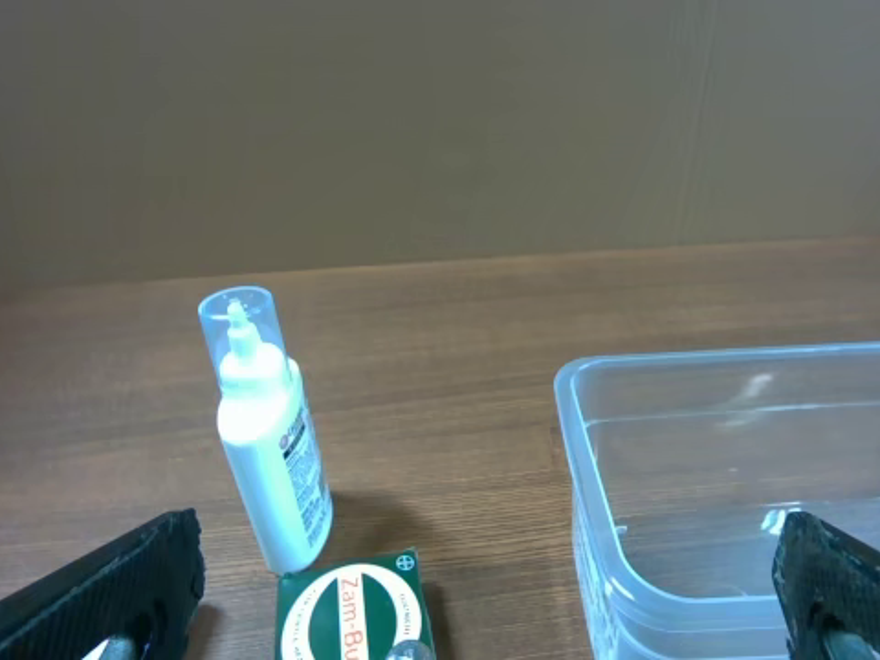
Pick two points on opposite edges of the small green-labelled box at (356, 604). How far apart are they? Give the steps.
Physical size ~ 6.2 cm
Opposite edges: (277, 604), (424, 604)
Apparent size = 424 - 277 = 147 px
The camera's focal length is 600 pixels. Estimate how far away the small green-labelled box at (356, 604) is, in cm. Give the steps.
Depth = focal length * physical size / apparent size = 600 * 6.2 / 147 = 25.3 cm
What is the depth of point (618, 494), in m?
0.333
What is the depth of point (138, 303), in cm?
55.7
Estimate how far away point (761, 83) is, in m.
0.558
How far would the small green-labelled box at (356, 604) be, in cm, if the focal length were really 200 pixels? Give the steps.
Depth = focal length * physical size / apparent size = 200 * 6.2 / 147 = 8.4 cm
